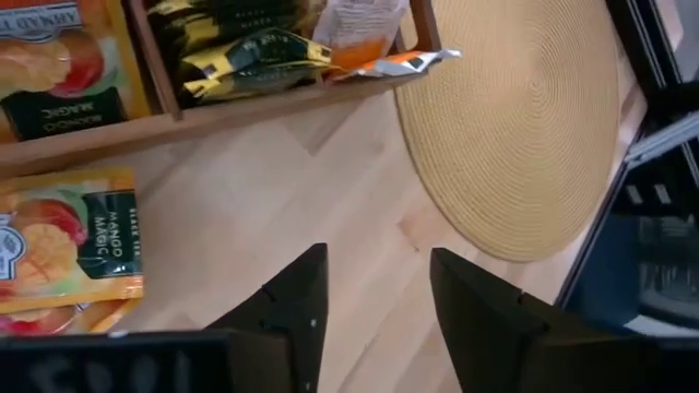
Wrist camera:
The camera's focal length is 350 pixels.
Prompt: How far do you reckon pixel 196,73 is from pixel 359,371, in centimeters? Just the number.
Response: 23.2

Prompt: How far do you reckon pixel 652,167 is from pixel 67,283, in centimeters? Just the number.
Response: 73.8

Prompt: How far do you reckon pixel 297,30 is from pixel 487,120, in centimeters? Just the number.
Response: 22.7

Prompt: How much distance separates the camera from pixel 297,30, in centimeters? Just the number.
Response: 16.7

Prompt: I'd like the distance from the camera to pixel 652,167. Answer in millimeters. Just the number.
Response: 561

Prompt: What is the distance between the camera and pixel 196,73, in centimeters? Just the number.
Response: 14.7

